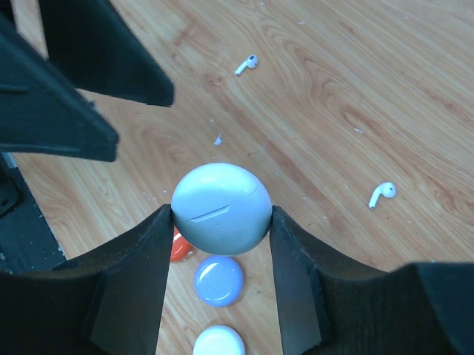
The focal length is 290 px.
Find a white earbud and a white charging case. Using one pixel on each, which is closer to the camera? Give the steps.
White earbud: pixel (386, 188), depth ≈ 29.1 cm
White charging case: pixel (221, 203), depth ≈ 12.7 cm
Compare the depths: 12.7 < 29.1
Closer to the camera: white charging case
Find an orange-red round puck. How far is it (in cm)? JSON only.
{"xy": [181, 248], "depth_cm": 29.7}
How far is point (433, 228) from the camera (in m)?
0.28
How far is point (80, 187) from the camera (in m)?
0.36
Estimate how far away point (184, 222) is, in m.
0.14
